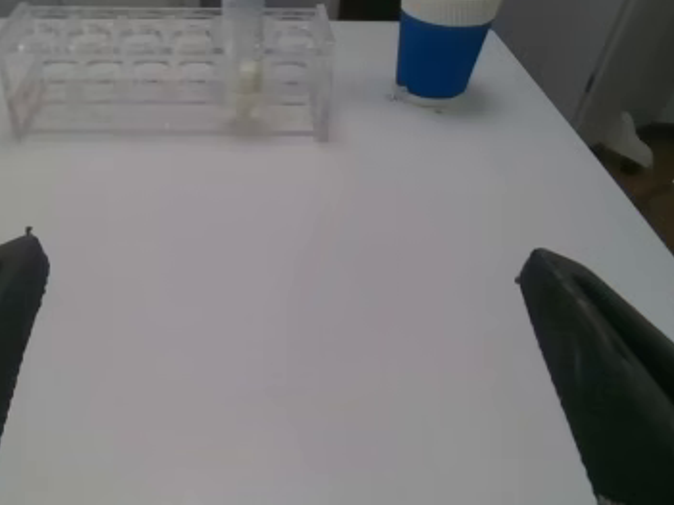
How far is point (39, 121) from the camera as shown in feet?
1.492

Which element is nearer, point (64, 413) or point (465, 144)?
point (64, 413)

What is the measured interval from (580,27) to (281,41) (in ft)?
4.306

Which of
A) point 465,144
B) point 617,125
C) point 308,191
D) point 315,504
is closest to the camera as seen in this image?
point 315,504

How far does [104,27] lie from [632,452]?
471mm

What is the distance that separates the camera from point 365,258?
1.253 feet

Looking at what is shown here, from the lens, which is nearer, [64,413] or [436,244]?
[64,413]

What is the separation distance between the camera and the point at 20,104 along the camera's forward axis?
1.439 ft

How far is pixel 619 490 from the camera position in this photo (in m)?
0.092

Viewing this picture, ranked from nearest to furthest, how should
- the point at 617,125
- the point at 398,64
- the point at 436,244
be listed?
the point at 436,244, the point at 398,64, the point at 617,125

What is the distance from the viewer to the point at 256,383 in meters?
0.300

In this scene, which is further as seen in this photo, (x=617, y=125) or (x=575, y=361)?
(x=617, y=125)

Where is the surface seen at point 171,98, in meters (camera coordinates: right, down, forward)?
(-0.126, -0.117, 0.468)

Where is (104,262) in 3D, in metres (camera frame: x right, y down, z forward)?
(-0.137, 0.005, 0.352)

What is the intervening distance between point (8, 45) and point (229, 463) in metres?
0.341

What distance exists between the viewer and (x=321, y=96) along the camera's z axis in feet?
1.557

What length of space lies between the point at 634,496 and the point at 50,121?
47.1 cm

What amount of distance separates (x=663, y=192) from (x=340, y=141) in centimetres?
155.1

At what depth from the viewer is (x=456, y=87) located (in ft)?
1.770

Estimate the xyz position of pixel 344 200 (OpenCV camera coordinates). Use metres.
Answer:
(0.003, -0.034, 0.425)

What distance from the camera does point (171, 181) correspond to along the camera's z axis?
16.55 inches

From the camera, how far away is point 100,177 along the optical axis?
0.416 metres
